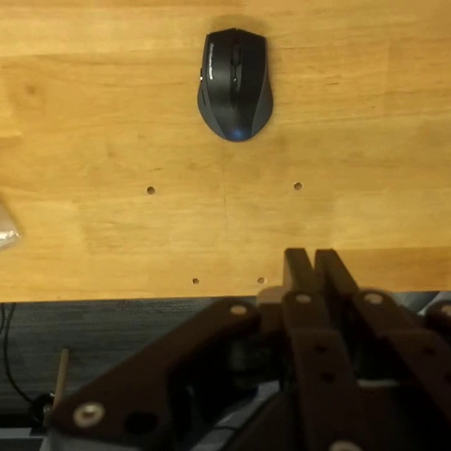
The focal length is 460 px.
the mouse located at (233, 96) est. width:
6.1 cm.
